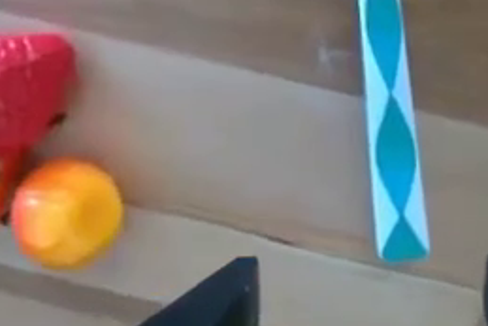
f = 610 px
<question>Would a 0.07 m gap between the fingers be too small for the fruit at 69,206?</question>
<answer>Nope.</answer>
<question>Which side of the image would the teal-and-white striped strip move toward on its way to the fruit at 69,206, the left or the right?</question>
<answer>Left.</answer>
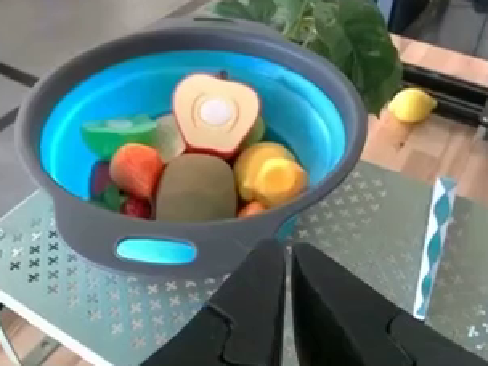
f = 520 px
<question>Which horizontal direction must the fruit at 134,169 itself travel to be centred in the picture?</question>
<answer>Right.</answer>
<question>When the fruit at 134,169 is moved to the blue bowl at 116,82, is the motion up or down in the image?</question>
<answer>Up.</answer>
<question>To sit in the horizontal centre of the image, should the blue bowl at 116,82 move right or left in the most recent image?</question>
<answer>Right.</answer>
